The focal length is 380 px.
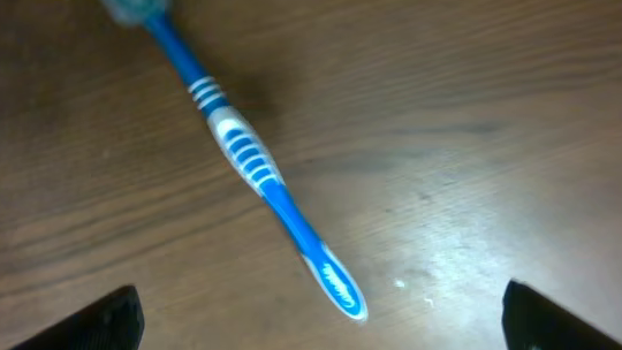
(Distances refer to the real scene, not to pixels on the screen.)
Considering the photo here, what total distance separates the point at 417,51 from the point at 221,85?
3.19 inches

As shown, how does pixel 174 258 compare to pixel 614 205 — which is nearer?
pixel 174 258

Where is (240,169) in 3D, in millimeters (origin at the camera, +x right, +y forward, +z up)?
(-27, 144, 2)

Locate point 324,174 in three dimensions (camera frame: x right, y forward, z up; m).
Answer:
(0.006, 0.163, 0.000)

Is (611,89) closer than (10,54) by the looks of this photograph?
No

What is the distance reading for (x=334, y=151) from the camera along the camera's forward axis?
0.526 feet

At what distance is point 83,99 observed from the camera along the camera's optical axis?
0.461ft

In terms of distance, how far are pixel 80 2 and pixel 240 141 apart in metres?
0.075

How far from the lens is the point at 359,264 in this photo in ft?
0.582

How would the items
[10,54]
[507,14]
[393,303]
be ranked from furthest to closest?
[393,303] > [507,14] > [10,54]

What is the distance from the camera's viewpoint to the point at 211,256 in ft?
0.543

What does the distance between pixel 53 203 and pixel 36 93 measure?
0.142 feet

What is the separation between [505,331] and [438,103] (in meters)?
0.097

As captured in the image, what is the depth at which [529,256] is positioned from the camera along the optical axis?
191mm

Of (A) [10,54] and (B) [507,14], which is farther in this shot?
(B) [507,14]

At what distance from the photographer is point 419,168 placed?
0.552 feet

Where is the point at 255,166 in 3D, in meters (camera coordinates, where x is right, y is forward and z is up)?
(-0.021, 0.144, 0.003)

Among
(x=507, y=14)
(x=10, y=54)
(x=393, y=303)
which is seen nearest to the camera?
(x=10, y=54)

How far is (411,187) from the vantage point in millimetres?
170

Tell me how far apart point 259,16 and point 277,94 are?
0.099ft

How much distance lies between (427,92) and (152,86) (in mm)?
112

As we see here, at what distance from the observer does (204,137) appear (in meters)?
0.151

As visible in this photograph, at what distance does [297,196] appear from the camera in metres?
0.163
